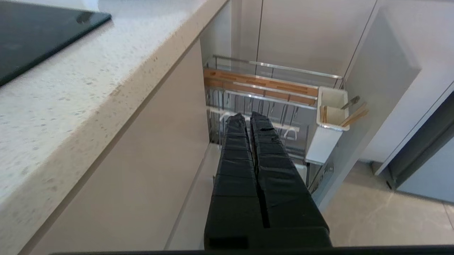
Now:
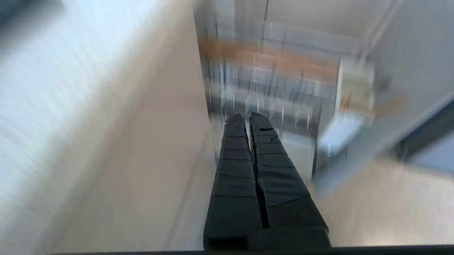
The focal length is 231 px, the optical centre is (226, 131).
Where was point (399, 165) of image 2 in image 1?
[390, 192]
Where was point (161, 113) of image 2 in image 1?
[174, 114]
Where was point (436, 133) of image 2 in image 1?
[417, 156]
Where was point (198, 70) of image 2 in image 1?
[202, 92]
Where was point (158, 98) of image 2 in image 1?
[172, 101]
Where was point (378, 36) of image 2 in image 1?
[350, 71]
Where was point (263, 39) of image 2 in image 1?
[255, 74]
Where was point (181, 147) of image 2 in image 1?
[186, 153]
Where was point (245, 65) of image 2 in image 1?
[240, 94]
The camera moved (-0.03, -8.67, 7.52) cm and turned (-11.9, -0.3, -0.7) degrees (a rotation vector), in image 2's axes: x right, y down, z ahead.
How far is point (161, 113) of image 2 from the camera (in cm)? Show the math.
Same point in image 1: (174, 114)
Lens distortion: small
With the camera's turn undone = (174, 114) rotated by (11.9, 0.3, 0.7) degrees = (174, 64)
Shift in y = 64 - 113 = -49 px
Pixels from centre = 64 - 131 = -67 px
Depth = (focal length · move down - pixels from centre · move ahead) / shift = (231 · (-8.67) - (-67) · 7.52) / (-49) = (-2002.77 - (-503.84)) / (-49) = -1498.93 / (-49) = 30.6 cm
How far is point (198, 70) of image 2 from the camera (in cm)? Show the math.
Same point in image 1: (202, 92)
Lens distortion: small
With the camera's turn undone = (202, 92) rotated by (11.9, 0.3, 0.7) degrees = (203, 40)
Shift in y = 40 - 70 = -30 px
Pixels from centre = 40 - 131 = -91 px
Depth = (focal length · move down - pixels from centre · move ahead) / shift = (231 · (-8.67) - (-91) · 7.52) / (-30) = (-2002.77 - (-684.32)) / (-30) = -1318.45 / (-30) = 43.9 cm
